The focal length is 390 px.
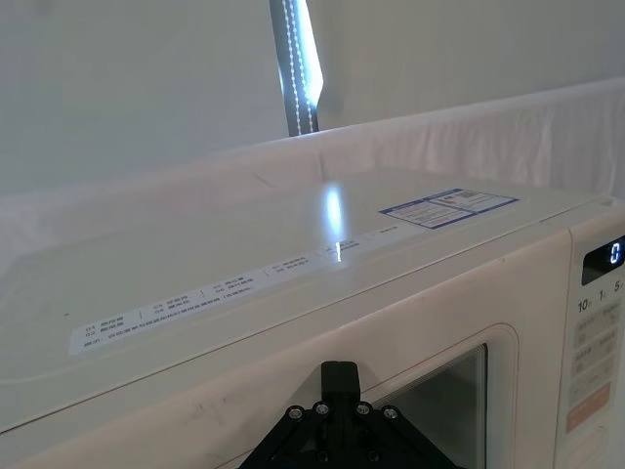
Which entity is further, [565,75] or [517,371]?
[565,75]

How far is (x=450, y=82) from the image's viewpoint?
930 millimetres

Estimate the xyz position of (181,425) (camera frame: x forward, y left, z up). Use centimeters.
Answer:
(15.6, 5.5, -7.8)

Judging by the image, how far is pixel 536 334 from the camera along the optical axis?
246 millimetres

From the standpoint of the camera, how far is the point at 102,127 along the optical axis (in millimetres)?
606

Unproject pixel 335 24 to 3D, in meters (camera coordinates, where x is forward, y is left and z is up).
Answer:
(0.758, -0.038, 0.412)

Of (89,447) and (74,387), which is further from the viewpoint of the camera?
(74,387)

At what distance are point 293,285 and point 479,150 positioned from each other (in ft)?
1.881

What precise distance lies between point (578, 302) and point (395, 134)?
15.21 inches

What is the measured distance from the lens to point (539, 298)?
0.782ft

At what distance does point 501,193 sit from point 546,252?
104 millimetres

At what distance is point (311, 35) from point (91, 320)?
0.677m

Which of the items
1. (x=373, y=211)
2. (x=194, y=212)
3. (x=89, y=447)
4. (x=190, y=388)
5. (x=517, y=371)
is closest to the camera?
(x=89, y=447)

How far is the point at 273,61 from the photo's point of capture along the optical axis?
71.7 centimetres

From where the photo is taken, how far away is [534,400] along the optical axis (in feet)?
0.865

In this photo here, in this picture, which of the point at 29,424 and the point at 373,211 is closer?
the point at 29,424

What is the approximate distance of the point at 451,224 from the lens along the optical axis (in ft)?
0.899

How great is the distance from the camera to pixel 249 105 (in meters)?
0.712

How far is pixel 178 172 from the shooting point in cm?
45.5

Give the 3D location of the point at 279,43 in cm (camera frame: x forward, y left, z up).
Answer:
(71.5, 6.7, 35.4)

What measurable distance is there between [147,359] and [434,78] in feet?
3.003

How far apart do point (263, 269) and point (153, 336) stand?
0.080m

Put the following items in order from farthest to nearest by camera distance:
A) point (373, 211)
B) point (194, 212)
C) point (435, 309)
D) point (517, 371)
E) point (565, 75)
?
1. point (565, 75)
2. point (194, 212)
3. point (373, 211)
4. point (517, 371)
5. point (435, 309)
